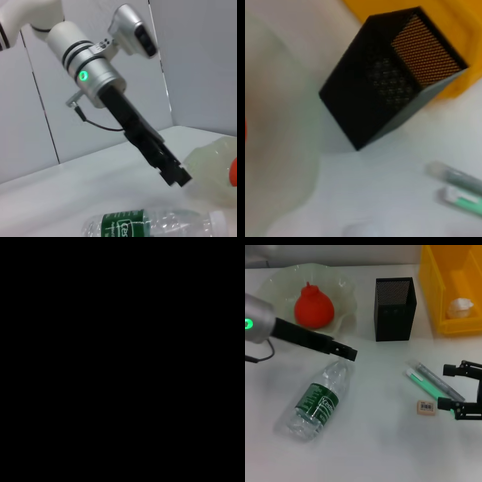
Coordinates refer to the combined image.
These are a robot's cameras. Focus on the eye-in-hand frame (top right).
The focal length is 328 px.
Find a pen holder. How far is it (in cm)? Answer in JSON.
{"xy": [382, 86], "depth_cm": 26.9}
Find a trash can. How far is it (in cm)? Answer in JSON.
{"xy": [452, 10], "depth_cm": 33.5}
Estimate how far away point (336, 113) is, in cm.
31.8
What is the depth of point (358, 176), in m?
0.310
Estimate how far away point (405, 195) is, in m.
0.325
